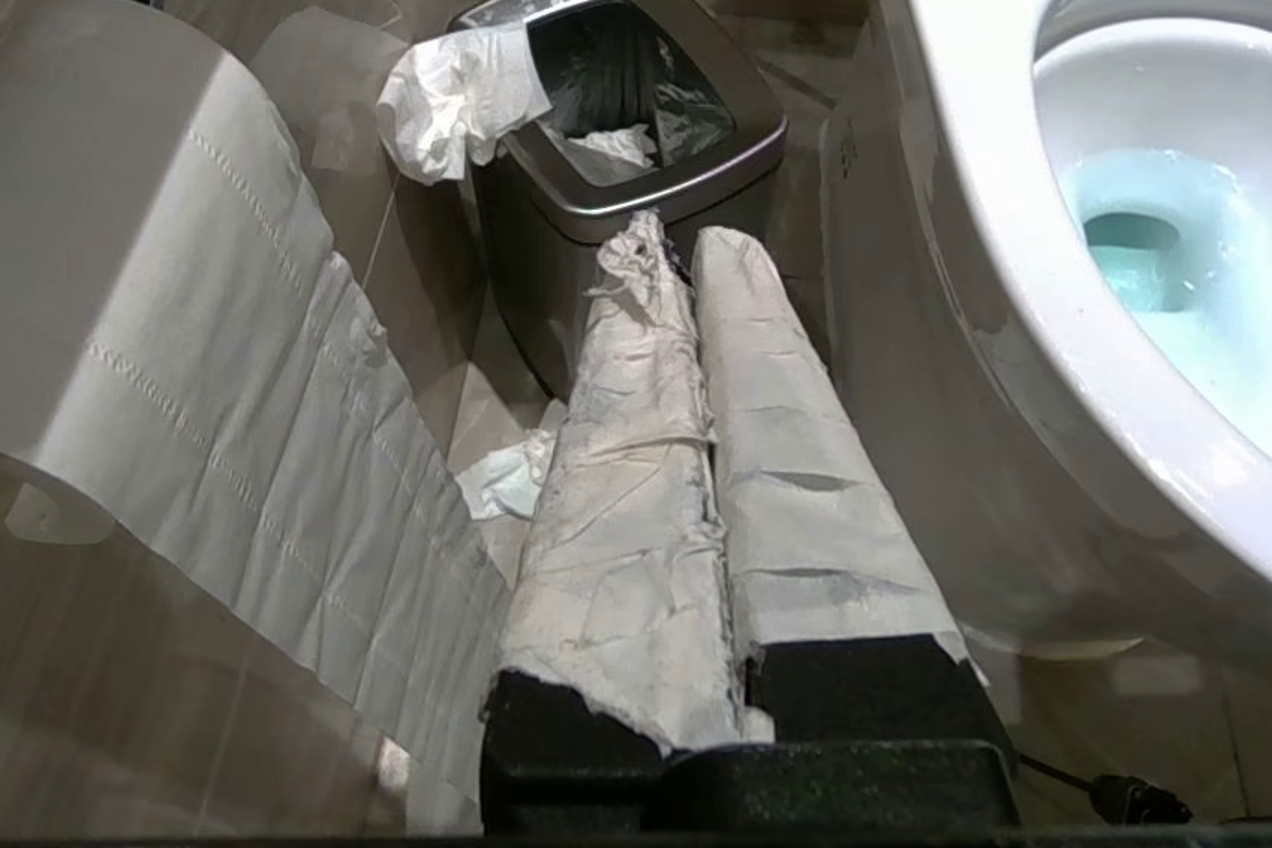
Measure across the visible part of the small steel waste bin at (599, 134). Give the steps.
Physical size ≈ 21.5 cm
Edge pixels: (482, 229), (726, 33)
Size in pixels = √((726 − 482)² + (229 − 33)²) = 313 px
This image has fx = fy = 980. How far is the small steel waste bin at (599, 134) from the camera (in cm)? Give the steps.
Distance from the camera = focal length × physical size ÷ size in pixels = 980 × 21.5 ÷ 313 = 67.3 cm
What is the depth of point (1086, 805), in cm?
66.4
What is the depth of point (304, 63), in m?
0.474
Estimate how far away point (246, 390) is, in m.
0.237
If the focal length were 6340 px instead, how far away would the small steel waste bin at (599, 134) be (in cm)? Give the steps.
Distance from the camera = focal length × physical size ÷ size in pixels = 6340 × 21.5 ÷ 313 = 435.5 cm
